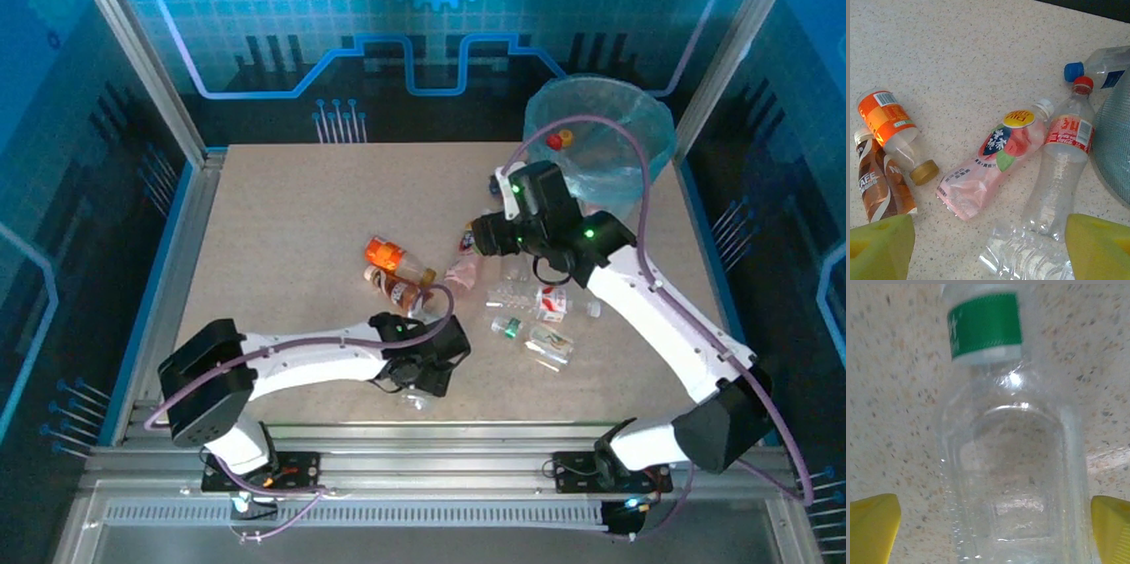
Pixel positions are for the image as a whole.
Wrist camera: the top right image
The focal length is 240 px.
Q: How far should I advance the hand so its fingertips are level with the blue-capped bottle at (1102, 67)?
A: Roughly 30.5 centimetres.
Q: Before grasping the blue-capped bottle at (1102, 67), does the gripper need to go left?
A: No
